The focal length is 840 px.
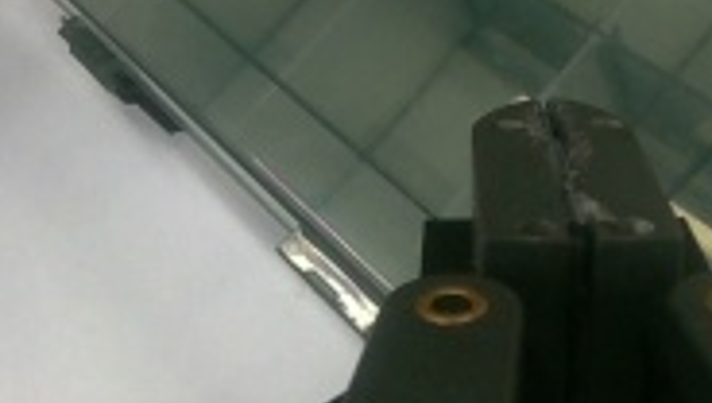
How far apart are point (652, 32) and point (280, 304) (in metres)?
0.106

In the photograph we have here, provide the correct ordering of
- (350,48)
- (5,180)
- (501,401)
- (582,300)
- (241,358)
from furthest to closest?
(5,180)
(241,358)
(350,48)
(582,300)
(501,401)

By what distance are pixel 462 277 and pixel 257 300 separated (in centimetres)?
13.3

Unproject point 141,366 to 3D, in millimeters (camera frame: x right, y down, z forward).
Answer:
(-52, 40, 216)

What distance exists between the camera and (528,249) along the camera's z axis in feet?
0.271

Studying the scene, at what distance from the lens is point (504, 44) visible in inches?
7.90

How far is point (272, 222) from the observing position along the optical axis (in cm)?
21.5

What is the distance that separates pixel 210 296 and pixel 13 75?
0.351 feet

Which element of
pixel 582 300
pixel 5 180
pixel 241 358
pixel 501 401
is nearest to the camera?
pixel 501 401

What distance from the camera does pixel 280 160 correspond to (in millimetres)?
189

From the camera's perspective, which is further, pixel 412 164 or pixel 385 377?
pixel 412 164

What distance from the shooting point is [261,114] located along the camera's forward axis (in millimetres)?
176

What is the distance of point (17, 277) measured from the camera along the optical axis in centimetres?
24.2

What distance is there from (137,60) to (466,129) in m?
0.076

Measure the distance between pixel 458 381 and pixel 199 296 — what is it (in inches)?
6.19

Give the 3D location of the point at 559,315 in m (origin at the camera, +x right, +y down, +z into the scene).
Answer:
(0.021, 0.012, 0.084)

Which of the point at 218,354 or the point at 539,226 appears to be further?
the point at 218,354

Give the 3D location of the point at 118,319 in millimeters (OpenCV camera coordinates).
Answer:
(-59, 30, 224)

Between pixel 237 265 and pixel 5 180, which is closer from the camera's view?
pixel 237 265

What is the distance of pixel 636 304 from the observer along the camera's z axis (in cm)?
8.1

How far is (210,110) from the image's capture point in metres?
0.178

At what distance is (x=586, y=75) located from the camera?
15.5cm

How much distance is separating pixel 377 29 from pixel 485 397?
13.1 cm
